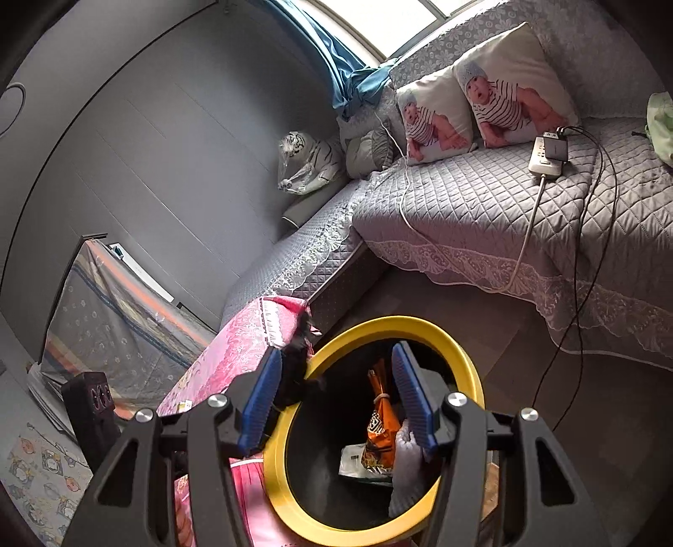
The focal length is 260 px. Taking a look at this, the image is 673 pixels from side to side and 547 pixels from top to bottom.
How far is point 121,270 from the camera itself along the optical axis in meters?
1.324

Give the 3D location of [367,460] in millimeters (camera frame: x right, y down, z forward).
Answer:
(40, 218, 269)

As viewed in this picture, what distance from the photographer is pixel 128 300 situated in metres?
1.313

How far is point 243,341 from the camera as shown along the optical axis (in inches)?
22.41

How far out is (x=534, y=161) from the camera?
1.298ft

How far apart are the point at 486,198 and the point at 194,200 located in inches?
80.06

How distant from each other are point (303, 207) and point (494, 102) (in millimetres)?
1478

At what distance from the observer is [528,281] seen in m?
0.429

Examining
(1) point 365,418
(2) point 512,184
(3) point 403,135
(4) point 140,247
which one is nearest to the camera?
(1) point 365,418

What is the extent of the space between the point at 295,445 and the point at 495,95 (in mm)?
1004

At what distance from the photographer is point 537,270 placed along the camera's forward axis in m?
0.377

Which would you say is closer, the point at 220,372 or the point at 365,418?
the point at 365,418

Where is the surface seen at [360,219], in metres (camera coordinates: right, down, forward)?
(0.104, -0.288, 1.075)

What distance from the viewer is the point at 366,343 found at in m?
0.332

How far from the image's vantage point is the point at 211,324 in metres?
2.054

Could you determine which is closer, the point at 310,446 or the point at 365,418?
the point at 310,446

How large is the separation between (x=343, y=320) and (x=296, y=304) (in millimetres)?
613

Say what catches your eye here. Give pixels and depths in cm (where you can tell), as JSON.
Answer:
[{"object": "orange snack bag", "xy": [380, 425], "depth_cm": 27.9}, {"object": "black bag", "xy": [298, 370]}]
